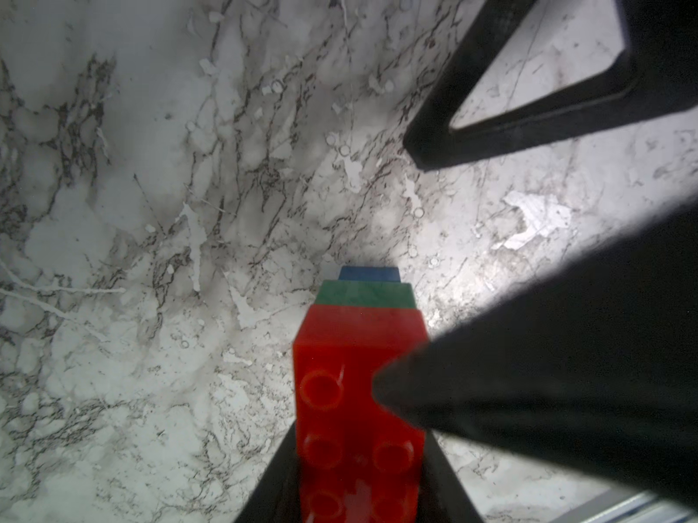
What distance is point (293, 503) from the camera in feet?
0.235

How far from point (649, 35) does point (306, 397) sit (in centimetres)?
10.0

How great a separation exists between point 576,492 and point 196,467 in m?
0.255

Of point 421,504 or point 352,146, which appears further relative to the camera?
point 352,146

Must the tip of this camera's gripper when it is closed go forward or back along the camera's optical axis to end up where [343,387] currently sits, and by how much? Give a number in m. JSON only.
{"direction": "back", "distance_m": 0.029}

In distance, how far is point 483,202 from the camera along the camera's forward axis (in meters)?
0.127

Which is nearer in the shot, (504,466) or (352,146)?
(352,146)

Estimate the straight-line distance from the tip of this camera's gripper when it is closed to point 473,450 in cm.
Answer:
12.6

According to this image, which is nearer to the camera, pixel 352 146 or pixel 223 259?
pixel 352 146

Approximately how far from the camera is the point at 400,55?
111 millimetres

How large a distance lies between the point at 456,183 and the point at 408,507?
0.108m

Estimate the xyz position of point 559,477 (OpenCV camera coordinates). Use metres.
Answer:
(0.133, 0.128, 0.180)

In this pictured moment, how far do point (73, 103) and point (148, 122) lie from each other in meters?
0.031

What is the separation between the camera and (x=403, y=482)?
71mm

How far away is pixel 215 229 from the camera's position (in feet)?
0.462

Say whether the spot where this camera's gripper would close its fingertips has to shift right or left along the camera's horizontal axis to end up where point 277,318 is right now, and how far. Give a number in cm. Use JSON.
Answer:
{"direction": "left", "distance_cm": 3.9}

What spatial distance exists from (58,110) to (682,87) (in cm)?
20.6

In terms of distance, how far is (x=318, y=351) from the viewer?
0.064m

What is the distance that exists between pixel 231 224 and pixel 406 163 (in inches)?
3.31

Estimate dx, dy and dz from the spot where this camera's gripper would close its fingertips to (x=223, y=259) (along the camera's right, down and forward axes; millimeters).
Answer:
(-64, -53, 52)

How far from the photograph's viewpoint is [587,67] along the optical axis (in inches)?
4.24

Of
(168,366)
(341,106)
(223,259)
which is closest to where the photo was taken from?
(341,106)

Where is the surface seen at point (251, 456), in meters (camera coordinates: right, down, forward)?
(-0.066, 0.123, 0.195)

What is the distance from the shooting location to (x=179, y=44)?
4.53 inches

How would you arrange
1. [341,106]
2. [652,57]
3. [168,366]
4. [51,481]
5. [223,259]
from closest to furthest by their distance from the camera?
[652,57], [341,106], [223,259], [168,366], [51,481]

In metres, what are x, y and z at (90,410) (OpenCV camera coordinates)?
(-0.168, 0.091, 0.191)

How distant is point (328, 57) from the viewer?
11.3 centimetres
